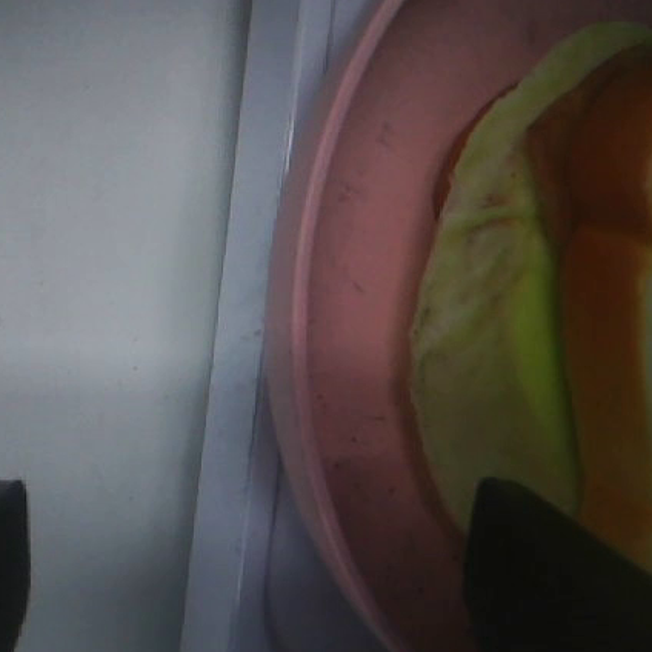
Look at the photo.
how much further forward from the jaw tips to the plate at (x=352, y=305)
about 57mm
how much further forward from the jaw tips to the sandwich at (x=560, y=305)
about 61mm
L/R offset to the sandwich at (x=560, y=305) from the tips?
70mm to the right
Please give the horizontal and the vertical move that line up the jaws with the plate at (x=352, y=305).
23mm to the right, then 19mm up
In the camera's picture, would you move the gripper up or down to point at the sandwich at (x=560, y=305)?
up
